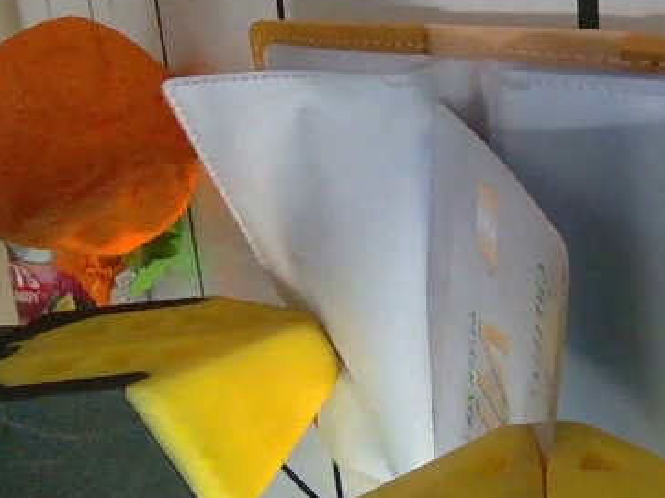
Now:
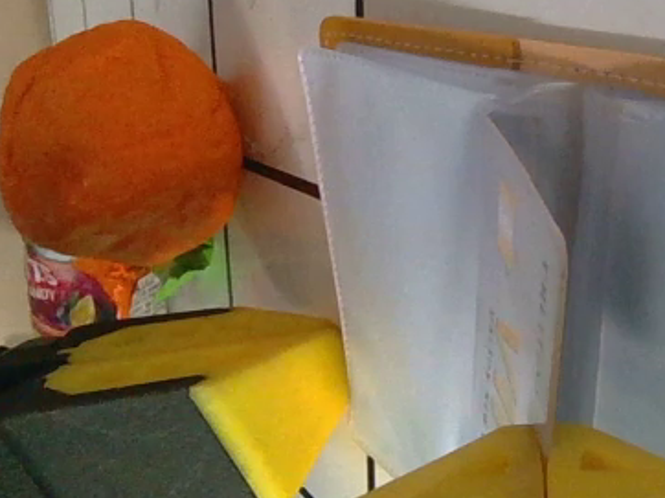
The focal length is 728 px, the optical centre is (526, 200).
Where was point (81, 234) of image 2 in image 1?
[40, 223]
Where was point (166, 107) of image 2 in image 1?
[110, 96]
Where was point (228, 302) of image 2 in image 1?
[200, 291]
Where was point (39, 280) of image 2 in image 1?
[22, 284]
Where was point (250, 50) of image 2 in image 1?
[193, 39]
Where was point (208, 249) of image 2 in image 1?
[175, 238]
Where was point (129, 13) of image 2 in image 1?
[89, 18]
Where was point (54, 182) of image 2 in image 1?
[6, 175]
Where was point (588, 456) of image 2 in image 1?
on the gripper
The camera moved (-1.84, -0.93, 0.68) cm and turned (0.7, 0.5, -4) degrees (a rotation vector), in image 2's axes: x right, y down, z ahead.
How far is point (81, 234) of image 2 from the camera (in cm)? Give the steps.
Same point in image 1: (40, 223)
Lens distortion: small
Without the rotation = (40, 223) rotated by (-0.7, -0.5, 4) degrees = (30, 198)
Disparity in x = 30 − 81 = -51 px
Pixels from centre = 30 − 526 = -496 px
Depth = (focal length × move right − pixels from centre × move ahead) ÷ disparity = (728 × (-1.84) − (-496) × 0.68) ÷ (-51) = (-1339.52 − (-337.28)) ÷ (-51) = -1002.24 ÷ (-51) = 19.7 cm
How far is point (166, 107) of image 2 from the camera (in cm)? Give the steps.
Same point in image 1: (110, 96)
Lens distortion: small
Without the rotation = (110, 96) rotated by (-0.7, -0.5, 4) degrees = (110, 76)
Disparity in x = 110 − 166 = -56 px
Pixels from centre = 110 − 526 = -416 px
Depth = (focal length × move right − pixels from centre × move ahead) ÷ disparity = (728 × (-1.84) − (-416) × 0.68) ÷ (-56) = (-1339.52 − (-282.88)) ÷ (-56) = -1056.64 ÷ (-56) = 18.9 cm
